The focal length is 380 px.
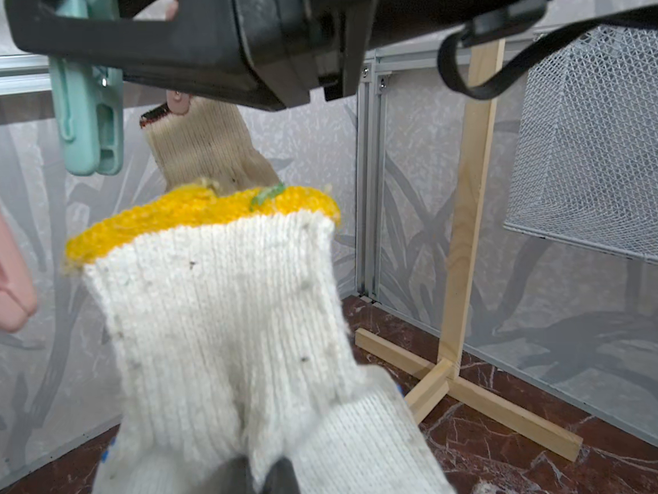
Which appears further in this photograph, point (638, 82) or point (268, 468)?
point (638, 82)

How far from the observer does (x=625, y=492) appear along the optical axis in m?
0.41

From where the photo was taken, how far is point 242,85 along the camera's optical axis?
0.10 m

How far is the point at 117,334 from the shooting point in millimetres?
86

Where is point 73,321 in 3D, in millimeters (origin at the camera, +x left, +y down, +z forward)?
(307, 84, 413)

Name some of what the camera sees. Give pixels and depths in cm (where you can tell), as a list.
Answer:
- green clip (87, 117): 11.2 cm
- white glove (227, 324)

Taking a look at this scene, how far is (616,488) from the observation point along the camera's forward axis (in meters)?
0.41

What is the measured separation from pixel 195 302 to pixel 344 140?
601 millimetres

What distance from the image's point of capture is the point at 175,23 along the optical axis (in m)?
0.09

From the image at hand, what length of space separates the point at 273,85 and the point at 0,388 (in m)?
0.48

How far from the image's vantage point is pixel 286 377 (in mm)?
93

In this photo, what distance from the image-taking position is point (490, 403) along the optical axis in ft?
1.56

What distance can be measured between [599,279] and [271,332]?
1.788 ft

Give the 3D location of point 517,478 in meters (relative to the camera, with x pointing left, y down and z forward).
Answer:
(-0.183, 0.217, 0.413)

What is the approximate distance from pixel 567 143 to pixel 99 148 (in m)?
0.51

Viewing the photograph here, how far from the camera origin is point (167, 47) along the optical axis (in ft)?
0.29

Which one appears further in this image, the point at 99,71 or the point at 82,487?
the point at 82,487
